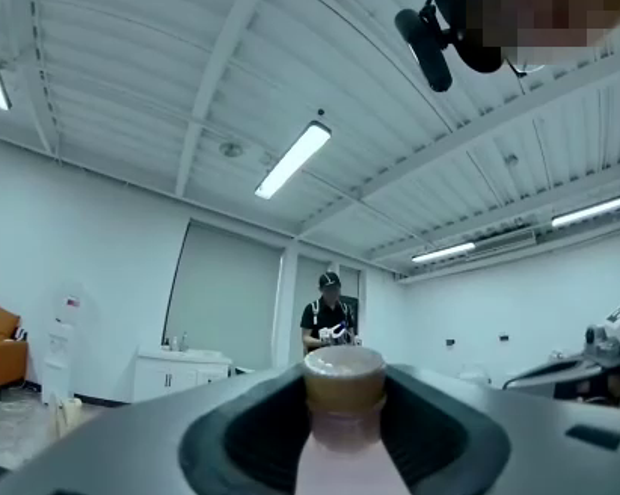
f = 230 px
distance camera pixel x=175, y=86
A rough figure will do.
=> 1.6 m
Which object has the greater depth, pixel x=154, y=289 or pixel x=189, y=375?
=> pixel x=154, y=289
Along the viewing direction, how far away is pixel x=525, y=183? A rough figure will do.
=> 2.0 m
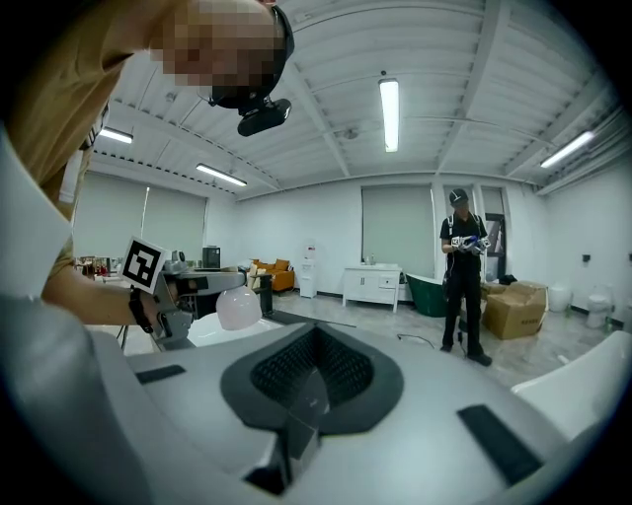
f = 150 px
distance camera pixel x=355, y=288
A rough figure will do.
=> 2.6 m
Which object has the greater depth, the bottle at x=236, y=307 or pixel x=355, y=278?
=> pixel x=355, y=278
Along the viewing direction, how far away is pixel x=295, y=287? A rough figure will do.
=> 3.6 m
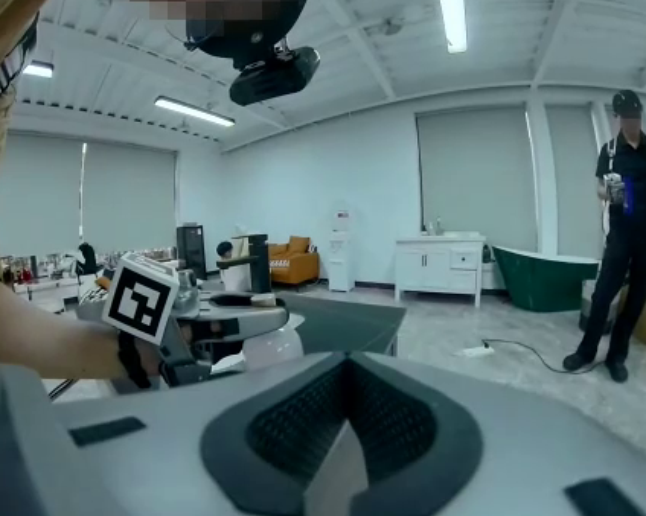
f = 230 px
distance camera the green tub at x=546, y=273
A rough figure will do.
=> 1.6 m
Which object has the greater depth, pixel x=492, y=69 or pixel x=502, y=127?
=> pixel x=502, y=127
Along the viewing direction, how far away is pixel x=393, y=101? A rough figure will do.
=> 2.6 m
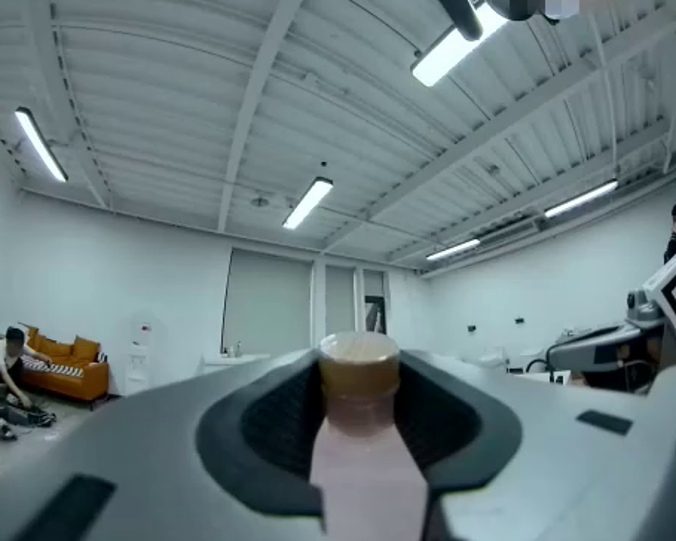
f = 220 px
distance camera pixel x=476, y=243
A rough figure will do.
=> 3.5 m
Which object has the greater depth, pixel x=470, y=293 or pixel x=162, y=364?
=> pixel x=470, y=293
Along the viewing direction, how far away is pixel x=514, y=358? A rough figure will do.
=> 3.7 m
